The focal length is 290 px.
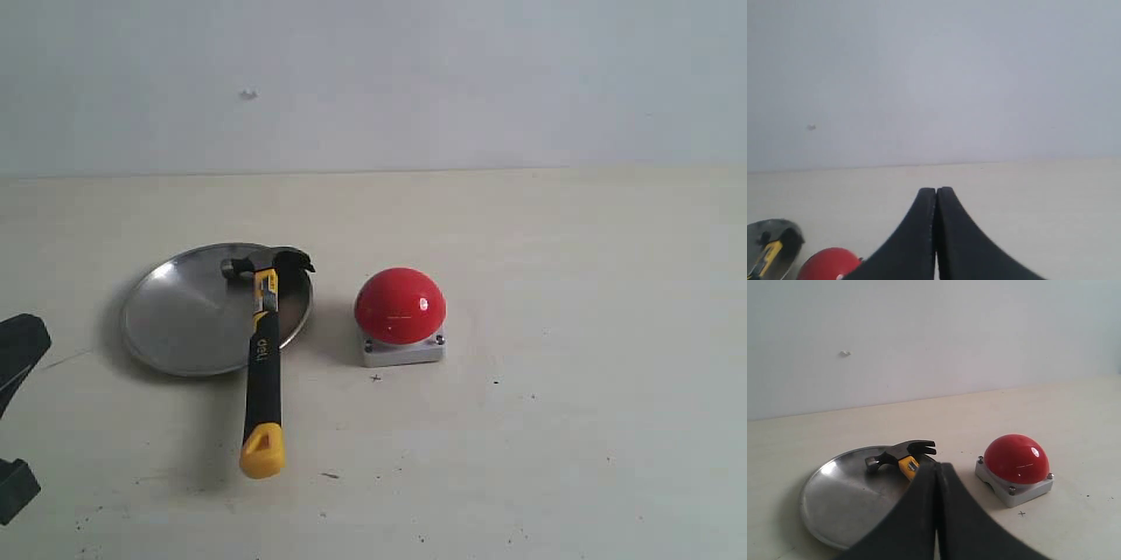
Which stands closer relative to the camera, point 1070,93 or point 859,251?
point 859,251

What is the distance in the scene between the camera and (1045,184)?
0.57 m

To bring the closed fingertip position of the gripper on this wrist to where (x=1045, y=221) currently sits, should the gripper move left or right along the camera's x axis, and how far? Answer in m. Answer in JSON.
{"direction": "right", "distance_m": 0.188}

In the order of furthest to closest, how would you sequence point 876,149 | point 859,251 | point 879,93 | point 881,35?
point 876,149 > point 879,93 > point 881,35 > point 859,251

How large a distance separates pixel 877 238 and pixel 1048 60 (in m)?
0.44

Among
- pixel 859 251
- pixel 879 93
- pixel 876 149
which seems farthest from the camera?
pixel 876 149

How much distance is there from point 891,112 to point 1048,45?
1.097 ft

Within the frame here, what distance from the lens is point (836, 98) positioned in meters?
0.63

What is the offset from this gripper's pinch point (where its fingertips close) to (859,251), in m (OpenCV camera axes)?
(-0.126, 0.175, 0.371)

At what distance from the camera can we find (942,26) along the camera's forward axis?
0.52m

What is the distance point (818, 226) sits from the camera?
1.833ft

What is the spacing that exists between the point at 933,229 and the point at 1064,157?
609 millimetres

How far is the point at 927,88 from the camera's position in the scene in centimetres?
58.5

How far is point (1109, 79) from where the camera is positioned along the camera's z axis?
0.53 metres

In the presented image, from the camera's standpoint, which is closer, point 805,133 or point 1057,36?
point 1057,36

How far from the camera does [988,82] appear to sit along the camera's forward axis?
1.847 ft

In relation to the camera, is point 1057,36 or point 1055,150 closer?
point 1057,36

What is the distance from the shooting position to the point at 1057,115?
57.9 cm

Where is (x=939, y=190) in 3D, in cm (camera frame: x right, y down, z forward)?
(0.2, 2.4, 11.1)

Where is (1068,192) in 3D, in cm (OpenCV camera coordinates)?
(25.0, 11.9, 53.9)

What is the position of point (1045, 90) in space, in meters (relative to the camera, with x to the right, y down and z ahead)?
(0.216, -0.074, 0.556)

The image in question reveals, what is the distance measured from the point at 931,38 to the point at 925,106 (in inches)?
5.62

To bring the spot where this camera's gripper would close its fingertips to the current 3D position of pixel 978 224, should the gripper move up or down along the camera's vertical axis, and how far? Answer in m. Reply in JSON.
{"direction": "down", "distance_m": 0.134}

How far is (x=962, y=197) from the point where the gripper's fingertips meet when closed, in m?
0.46

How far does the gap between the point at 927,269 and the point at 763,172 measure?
835mm

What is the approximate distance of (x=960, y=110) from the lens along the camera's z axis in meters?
0.60

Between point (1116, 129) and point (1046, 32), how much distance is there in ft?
0.82
